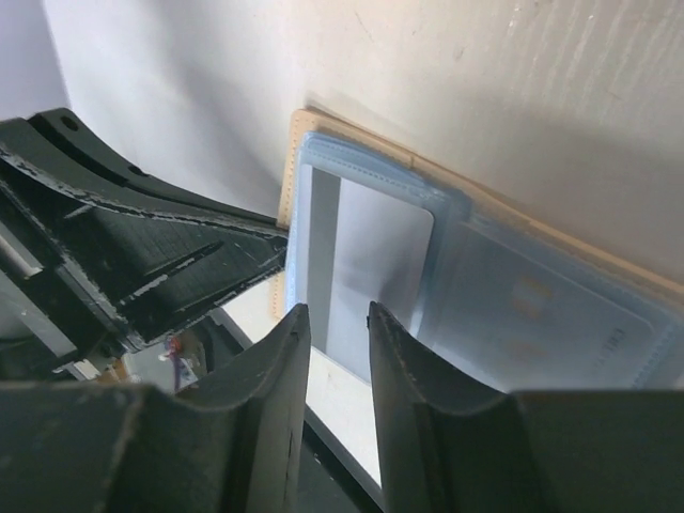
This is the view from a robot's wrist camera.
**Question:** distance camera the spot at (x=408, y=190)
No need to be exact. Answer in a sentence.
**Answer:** The spot at (x=408, y=190) sits about 0.13 metres away.

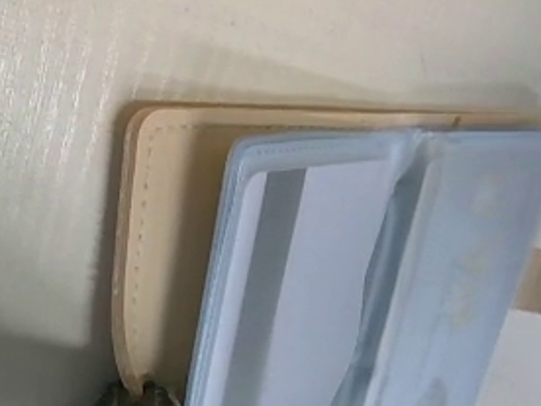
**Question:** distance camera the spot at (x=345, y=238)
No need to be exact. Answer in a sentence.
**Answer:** The spot at (x=345, y=238) sits about 0.17 metres away.

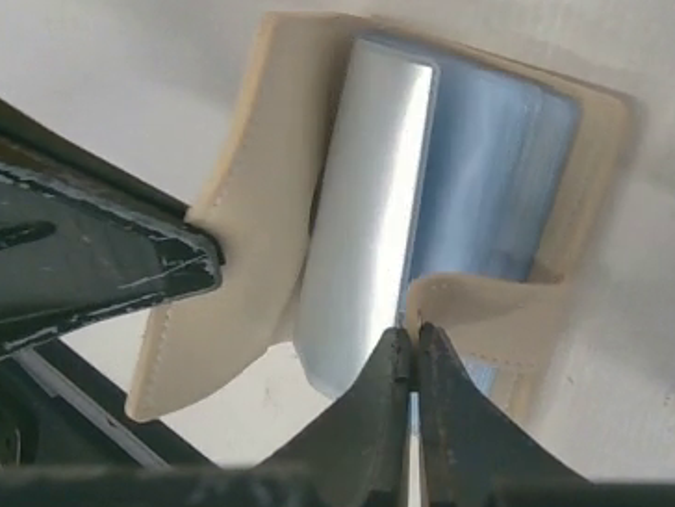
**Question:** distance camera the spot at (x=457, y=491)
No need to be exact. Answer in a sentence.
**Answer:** The spot at (x=457, y=491) sits about 0.07 metres away.

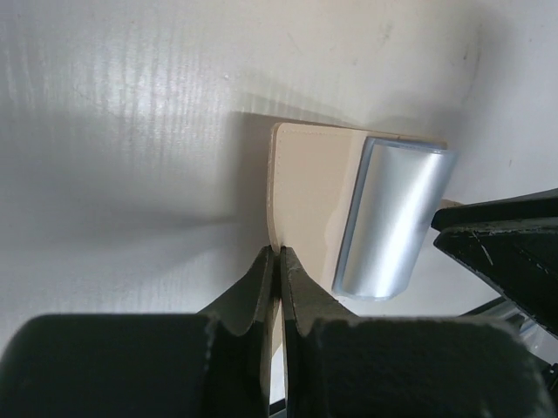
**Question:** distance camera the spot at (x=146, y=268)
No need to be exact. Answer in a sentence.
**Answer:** The spot at (x=146, y=268) sits about 0.14 metres away.

